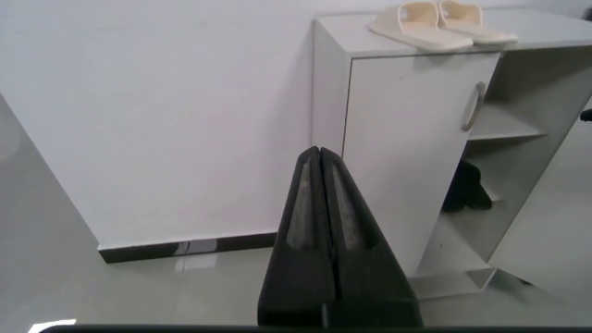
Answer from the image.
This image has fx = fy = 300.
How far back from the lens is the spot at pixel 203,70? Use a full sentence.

From the lens, the spot at pixel 203,70 is about 558 mm away.

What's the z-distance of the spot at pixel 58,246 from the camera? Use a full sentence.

In camera coordinates, the spot at pixel 58,246 has a depth of 848 mm.

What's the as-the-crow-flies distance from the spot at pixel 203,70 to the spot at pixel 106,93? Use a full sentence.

From the spot at pixel 203,70 to the spot at pixel 106,93 it is 190 mm.

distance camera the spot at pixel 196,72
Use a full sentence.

The depth of the spot at pixel 196,72 is 559 mm.

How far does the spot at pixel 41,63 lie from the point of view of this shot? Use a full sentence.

The camera is separated from the spot at pixel 41,63 by 519 mm.

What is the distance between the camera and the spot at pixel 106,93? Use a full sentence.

The estimated depth of the spot at pixel 106,93 from the camera is 564 mm.

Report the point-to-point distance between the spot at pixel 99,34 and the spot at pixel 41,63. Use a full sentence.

A string stretched from the spot at pixel 99,34 to the spot at pixel 41,63 would measure 120 mm.

